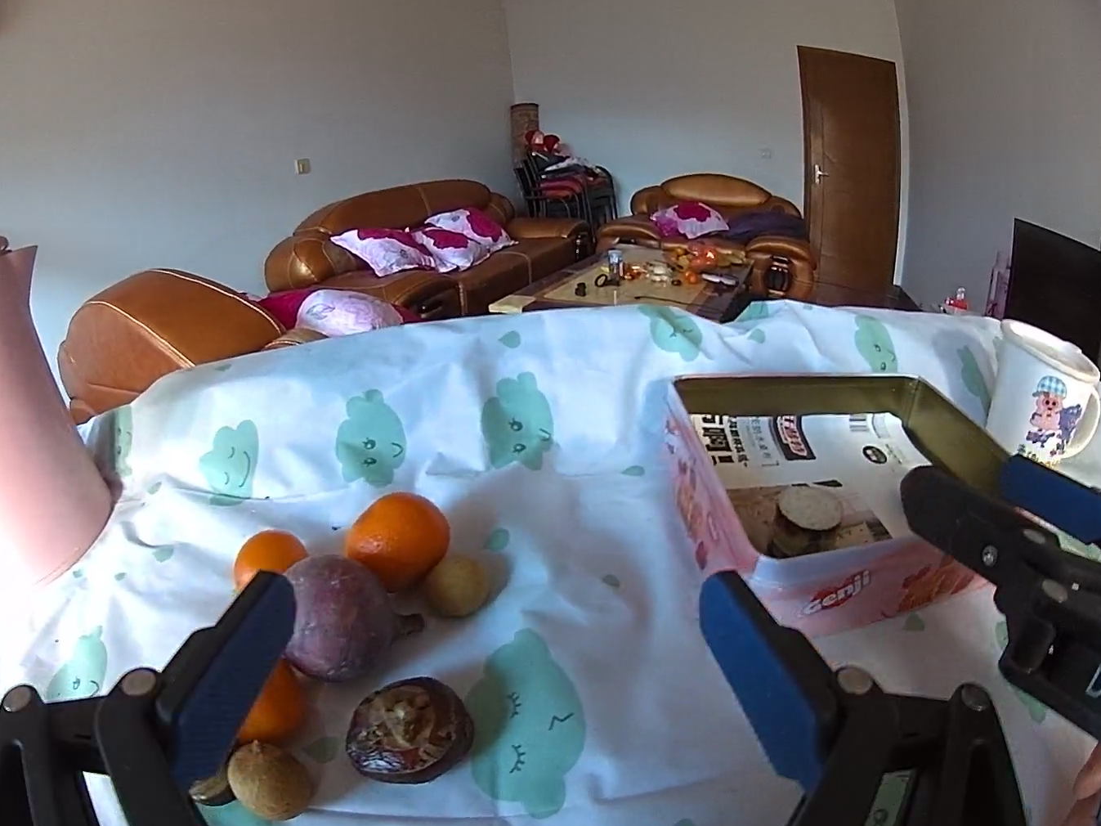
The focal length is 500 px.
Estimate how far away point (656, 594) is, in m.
0.198
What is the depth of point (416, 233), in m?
2.538
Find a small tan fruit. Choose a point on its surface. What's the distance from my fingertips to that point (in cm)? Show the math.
Where the fingertips would meet: pixel (493, 564), depth ≈ 13.1 cm
Small tan fruit: pixel (457, 589), depth ≈ 19.3 cm
Forward = object depth − fingertip depth = 19.3 − 13.1 = 6.2 cm
Right of the fingertips ≈ -1.5 cm
Down from the fingertips ≈ 2.7 cm
Distance = √(forward² + right² + down²) = √(6.2² + (-1.5)² + 2.7²) = 6.9 cm
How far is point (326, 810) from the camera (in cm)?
12.4
